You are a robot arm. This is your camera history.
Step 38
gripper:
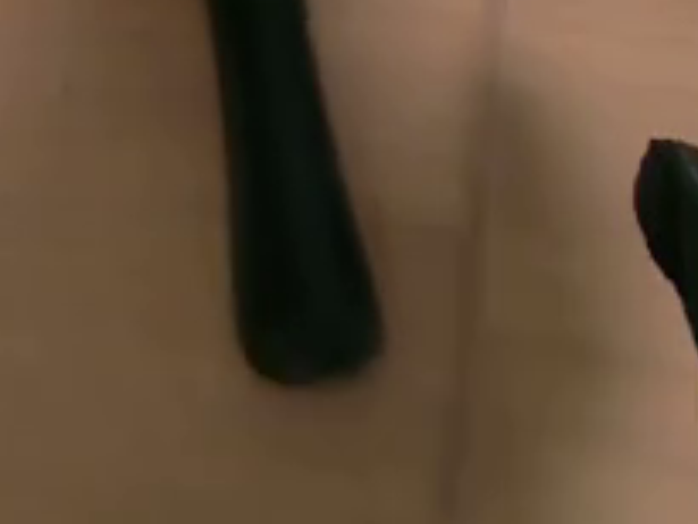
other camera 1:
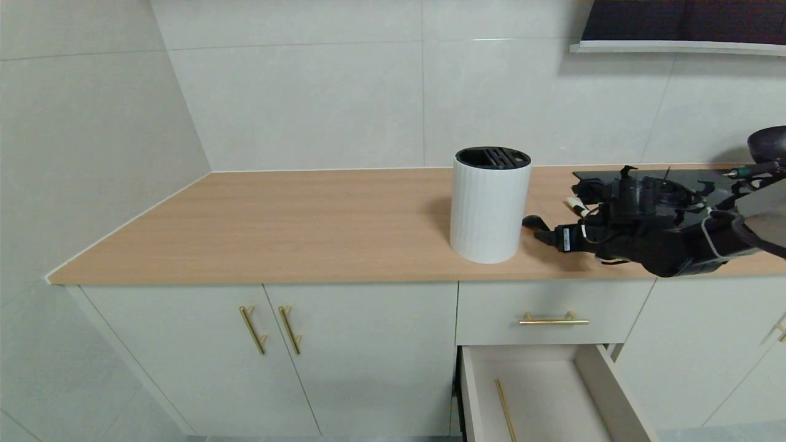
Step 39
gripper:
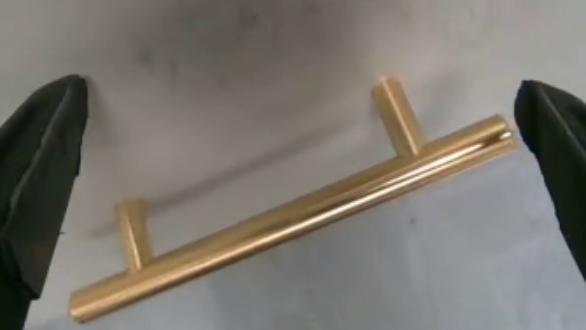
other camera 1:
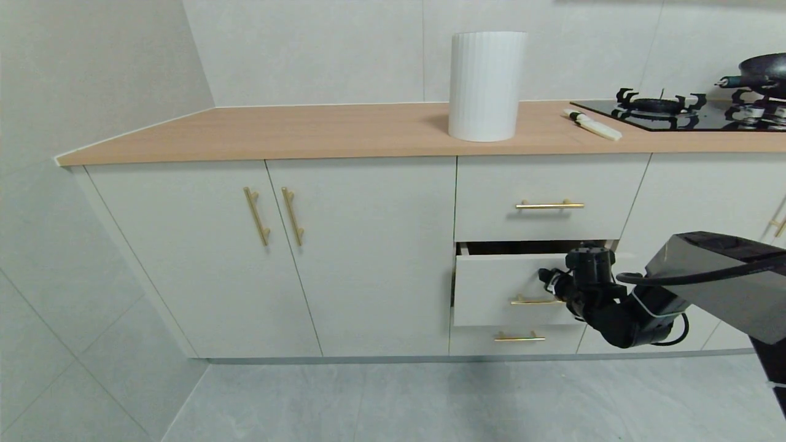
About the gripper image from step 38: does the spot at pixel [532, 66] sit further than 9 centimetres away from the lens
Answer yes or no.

Yes

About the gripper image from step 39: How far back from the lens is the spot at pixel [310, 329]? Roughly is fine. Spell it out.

Sixty centimetres

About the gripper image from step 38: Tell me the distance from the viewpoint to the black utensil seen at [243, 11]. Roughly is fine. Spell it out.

Nineteen centimetres

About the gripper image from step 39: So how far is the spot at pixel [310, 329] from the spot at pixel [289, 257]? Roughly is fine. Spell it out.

Seven centimetres

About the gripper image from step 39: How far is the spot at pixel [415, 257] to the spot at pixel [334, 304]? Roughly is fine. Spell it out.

Nine centimetres

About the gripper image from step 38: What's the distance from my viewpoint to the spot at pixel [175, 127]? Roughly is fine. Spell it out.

Nineteen centimetres

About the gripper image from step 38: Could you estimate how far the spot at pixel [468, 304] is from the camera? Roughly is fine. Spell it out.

Eighteen centimetres

